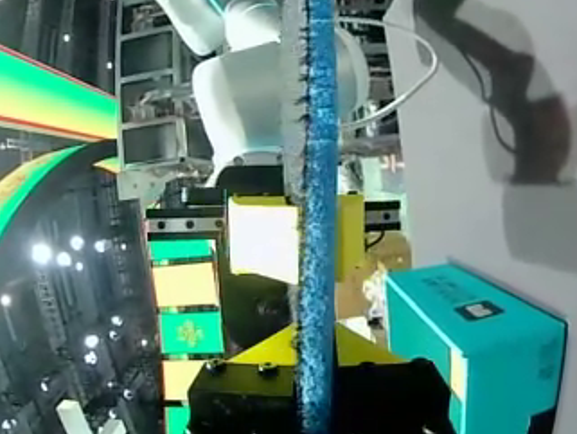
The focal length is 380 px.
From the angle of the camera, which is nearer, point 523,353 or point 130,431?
point 523,353

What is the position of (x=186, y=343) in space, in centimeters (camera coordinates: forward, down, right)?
(723.9, 254.5, -210.9)

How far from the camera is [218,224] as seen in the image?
0.649ft

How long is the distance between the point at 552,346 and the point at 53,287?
20.378ft

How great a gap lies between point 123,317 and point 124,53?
564.5cm

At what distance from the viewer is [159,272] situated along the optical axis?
717.7 cm

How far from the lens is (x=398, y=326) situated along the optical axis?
0.715 metres

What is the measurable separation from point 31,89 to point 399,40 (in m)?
4.819

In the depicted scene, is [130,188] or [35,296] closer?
[35,296]

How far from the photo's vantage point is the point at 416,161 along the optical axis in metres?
0.840

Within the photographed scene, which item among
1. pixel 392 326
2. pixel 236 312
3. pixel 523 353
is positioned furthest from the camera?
pixel 392 326

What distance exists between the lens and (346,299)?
3212 millimetres

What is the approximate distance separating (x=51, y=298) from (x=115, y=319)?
1632 mm

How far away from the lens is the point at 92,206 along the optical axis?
610.8 cm

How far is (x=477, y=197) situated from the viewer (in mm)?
560

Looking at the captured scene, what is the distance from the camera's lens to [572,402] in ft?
1.060

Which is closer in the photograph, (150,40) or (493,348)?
(493,348)

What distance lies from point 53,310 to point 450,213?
6.021m

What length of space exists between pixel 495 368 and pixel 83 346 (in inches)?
261.11

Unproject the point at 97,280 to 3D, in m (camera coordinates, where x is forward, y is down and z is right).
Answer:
(6.085, 1.146, -3.386)

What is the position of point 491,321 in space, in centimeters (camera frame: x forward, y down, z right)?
(41.0, 13.4, 24.6)

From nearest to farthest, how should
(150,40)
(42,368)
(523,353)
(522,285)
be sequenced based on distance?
(523,353), (522,285), (150,40), (42,368)

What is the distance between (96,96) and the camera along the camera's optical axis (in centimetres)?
492.6
